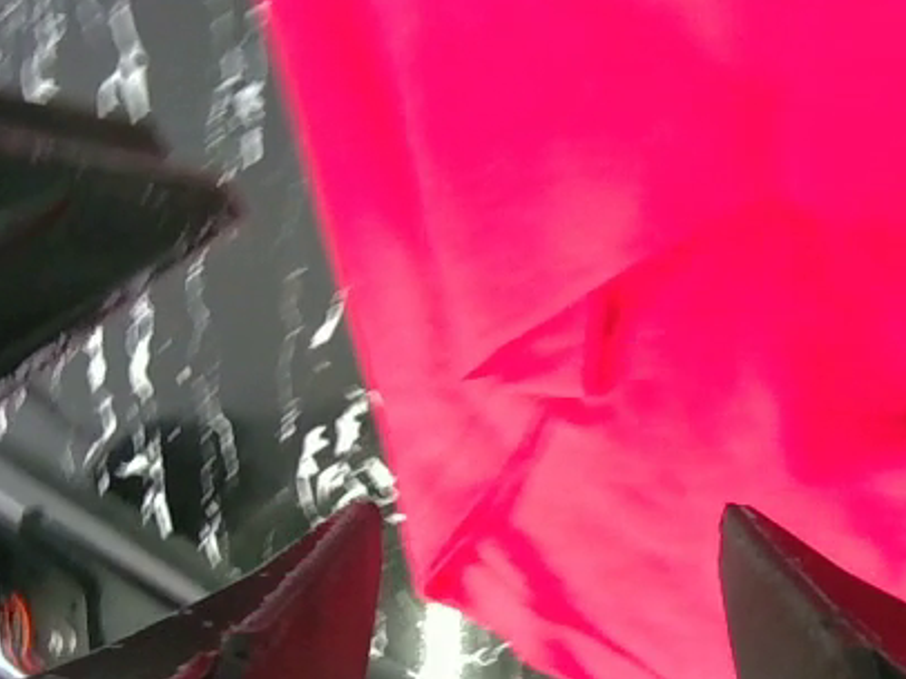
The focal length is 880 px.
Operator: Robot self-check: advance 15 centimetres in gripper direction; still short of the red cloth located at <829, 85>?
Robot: no
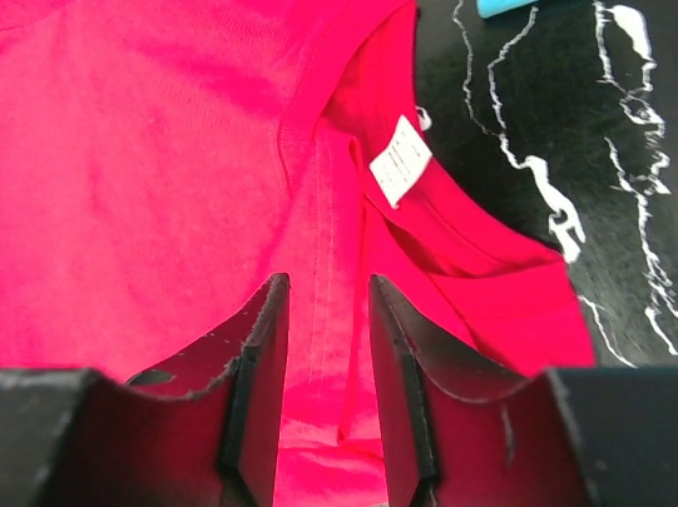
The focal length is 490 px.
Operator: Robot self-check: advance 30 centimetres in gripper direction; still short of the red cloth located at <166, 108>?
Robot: no
